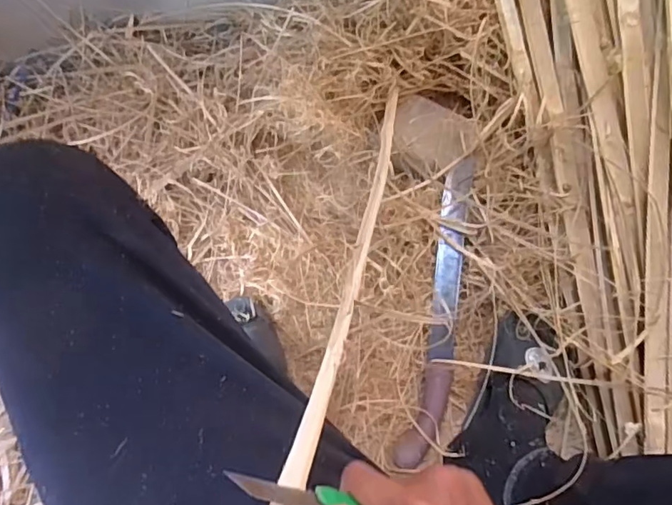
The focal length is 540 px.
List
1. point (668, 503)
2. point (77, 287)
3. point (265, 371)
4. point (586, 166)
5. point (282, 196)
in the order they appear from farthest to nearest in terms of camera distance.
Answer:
point (282, 196)
point (586, 166)
point (668, 503)
point (265, 371)
point (77, 287)

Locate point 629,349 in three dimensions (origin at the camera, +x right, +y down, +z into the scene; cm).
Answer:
(33.9, 11.2, 62.7)

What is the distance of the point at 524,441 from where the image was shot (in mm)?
596

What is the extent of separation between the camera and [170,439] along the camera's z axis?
12.40 inches

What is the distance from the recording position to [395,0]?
82.3cm

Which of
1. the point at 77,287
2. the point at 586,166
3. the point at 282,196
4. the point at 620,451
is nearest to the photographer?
the point at 77,287

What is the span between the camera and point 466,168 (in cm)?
76.4

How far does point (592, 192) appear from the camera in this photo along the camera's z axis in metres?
0.71

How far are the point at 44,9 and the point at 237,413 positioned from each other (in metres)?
0.76

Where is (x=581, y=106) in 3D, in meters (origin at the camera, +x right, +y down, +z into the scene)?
(0.341, -0.203, 0.746)

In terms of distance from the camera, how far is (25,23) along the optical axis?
816 millimetres

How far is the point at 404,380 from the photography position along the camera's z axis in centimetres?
69.4

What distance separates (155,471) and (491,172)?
60.0 cm

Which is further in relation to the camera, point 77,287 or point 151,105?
point 151,105

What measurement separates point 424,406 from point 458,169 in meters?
0.33

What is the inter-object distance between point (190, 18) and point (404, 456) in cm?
74.3

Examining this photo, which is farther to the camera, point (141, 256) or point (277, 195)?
point (277, 195)

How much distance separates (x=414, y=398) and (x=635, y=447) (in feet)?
0.82

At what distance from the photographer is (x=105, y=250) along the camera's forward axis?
32.1cm

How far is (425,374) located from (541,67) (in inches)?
18.43

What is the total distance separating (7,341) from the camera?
0.31m

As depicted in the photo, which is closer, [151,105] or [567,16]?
[567,16]

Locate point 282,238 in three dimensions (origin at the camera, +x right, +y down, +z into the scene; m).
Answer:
(-0.077, -0.021, 0.765)
